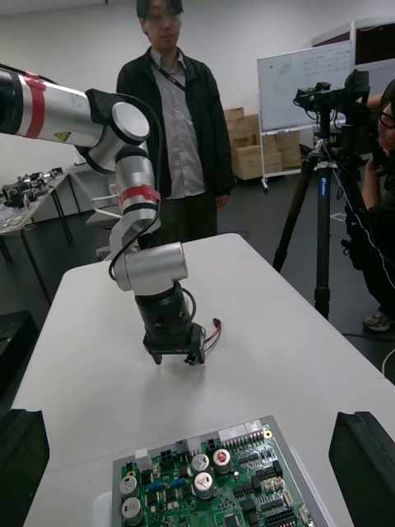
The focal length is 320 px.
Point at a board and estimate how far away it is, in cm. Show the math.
Pixel: (258, 482)
Endpoints: (113, 473), (291, 473)
Span in pixels = 291 - 113 = 178 px
True span ≈ 19.0 cm
Depth = focal length · true span / span in pixels = 320 · 19.0 / 178 = 34.2 cm
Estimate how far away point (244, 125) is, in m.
4.653
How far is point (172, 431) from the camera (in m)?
0.563
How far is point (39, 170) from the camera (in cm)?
464.0
